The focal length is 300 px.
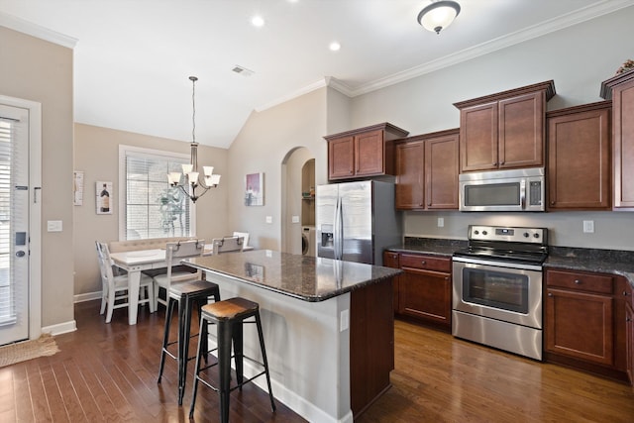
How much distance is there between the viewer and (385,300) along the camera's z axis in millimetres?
2299

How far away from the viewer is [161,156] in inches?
221

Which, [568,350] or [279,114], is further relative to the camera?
[279,114]

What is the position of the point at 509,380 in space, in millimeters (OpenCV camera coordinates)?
(1585, 1394, 2459)

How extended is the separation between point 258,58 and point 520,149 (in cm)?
332

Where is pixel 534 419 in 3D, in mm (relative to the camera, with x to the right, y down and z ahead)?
(1457, 1394, 2002)

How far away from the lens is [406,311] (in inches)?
144

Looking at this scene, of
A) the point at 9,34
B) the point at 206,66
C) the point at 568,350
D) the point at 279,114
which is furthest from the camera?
the point at 279,114

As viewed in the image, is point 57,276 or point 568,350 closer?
point 568,350

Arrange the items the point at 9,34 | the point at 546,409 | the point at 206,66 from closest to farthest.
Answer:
1. the point at 546,409
2. the point at 9,34
3. the point at 206,66

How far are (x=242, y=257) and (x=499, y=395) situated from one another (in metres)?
2.38

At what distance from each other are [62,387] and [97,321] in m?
1.62

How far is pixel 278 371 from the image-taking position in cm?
223

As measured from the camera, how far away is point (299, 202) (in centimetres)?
610

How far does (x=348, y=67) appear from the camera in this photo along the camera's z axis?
4172 mm

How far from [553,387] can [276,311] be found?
2266mm

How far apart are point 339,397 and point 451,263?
2.06 m

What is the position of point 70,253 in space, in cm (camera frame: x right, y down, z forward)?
(-288, 49, 350)

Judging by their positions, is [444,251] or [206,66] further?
[206,66]

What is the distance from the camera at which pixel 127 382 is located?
243cm

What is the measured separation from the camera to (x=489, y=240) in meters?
3.45

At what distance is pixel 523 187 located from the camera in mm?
2998

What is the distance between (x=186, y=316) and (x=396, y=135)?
3361mm
